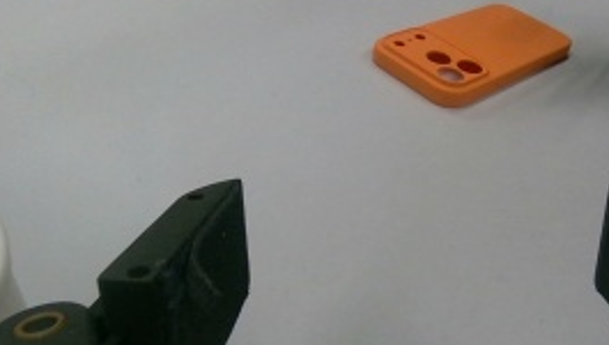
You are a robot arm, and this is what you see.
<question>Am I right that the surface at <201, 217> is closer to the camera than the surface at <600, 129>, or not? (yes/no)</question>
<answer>yes</answer>
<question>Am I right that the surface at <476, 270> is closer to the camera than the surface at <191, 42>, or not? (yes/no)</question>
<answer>yes</answer>
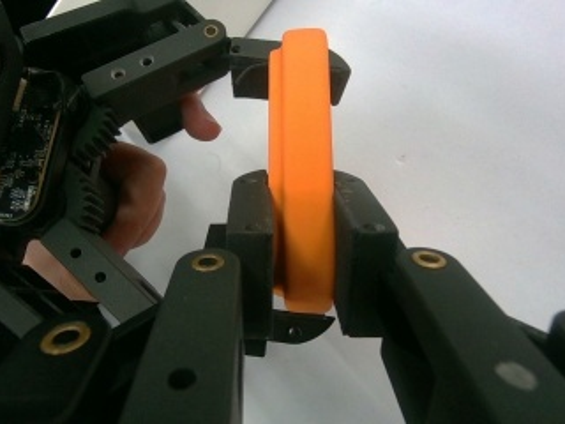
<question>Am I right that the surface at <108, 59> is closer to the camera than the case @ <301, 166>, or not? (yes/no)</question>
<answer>no</answer>
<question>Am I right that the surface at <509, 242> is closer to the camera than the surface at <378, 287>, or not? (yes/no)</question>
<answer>no</answer>
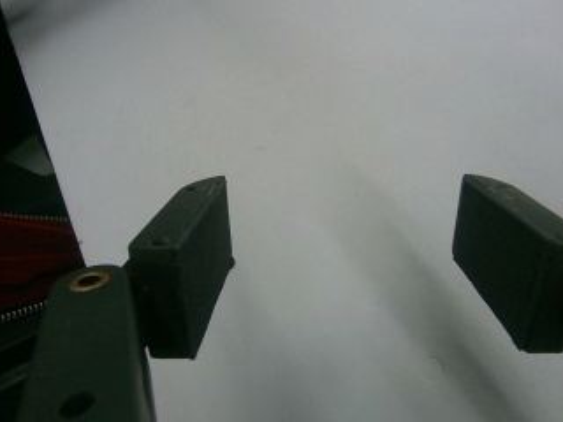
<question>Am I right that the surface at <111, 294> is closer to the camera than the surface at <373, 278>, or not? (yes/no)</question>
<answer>yes</answer>
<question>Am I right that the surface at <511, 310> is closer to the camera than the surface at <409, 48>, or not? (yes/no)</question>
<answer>yes</answer>
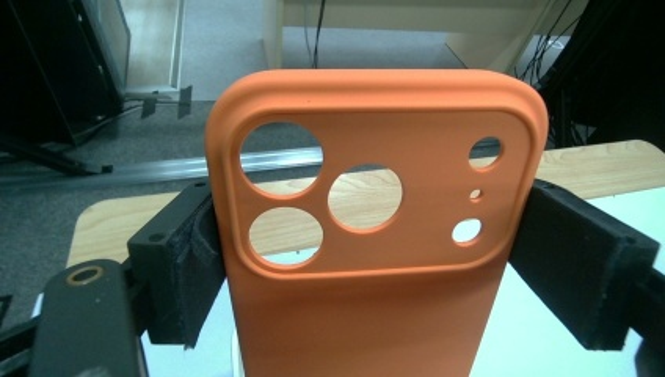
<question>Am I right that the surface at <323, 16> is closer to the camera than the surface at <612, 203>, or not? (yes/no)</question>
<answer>no</answer>
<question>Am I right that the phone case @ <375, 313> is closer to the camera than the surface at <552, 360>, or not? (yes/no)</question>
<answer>yes</answer>
